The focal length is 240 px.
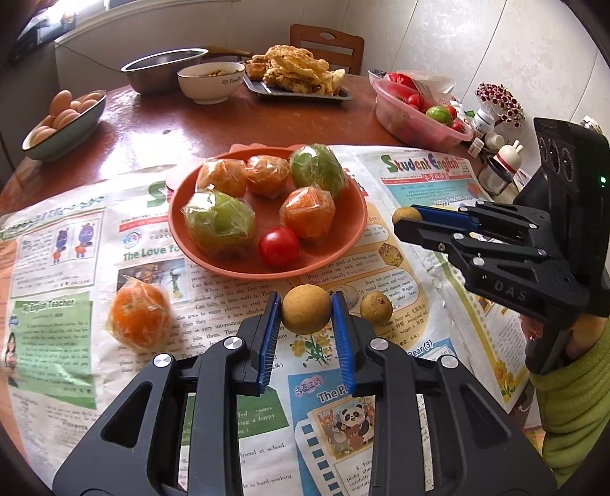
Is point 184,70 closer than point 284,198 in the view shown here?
No

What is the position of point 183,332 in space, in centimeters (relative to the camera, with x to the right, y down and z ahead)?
(-7.9, 5.6, 13.0)

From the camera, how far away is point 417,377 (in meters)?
0.065

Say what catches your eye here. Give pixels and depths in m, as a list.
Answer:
- brown longan (306, 310): 0.110 m
- red tomato (278, 246): 0.154 m
- loose longan (376, 308): 0.149 m
- wrapped orange (139, 315): 0.101 m
- orange plate (343, 244): 0.170 m

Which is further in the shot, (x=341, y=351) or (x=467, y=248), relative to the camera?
(x=467, y=248)

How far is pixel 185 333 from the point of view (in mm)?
130

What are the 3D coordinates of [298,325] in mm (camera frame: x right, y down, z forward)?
(-3, 40, 111)

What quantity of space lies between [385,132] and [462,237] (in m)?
0.310

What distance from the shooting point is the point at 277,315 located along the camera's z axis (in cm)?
10.8

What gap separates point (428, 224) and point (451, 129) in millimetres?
252

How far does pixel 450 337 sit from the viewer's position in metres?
0.162

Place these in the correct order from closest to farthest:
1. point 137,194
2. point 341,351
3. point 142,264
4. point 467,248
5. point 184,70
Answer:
point 341,351, point 467,248, point 142,264, point 137,194, point 184,70

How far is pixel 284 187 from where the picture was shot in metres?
0.203

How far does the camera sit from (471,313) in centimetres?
18.2

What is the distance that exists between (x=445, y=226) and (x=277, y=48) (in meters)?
0.454

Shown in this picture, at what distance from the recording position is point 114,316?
9.6 cm

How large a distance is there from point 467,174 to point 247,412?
18.46 inches

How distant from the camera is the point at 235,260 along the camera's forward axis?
0.158 meters
